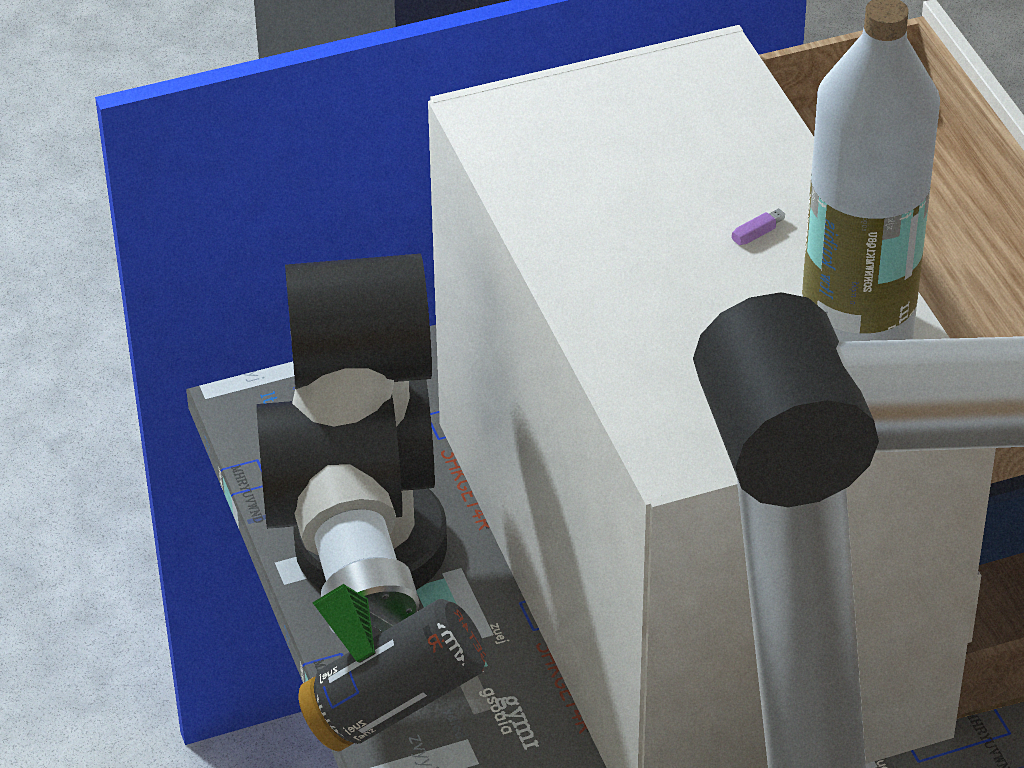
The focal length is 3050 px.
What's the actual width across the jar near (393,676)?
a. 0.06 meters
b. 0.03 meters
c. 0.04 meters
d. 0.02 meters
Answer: a
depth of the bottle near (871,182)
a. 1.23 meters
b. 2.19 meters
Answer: b
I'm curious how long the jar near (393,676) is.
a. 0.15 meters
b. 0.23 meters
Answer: a
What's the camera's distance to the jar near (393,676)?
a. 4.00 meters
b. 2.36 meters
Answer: b
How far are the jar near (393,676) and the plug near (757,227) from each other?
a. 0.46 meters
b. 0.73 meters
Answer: a
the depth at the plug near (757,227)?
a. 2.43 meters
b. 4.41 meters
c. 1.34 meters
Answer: a
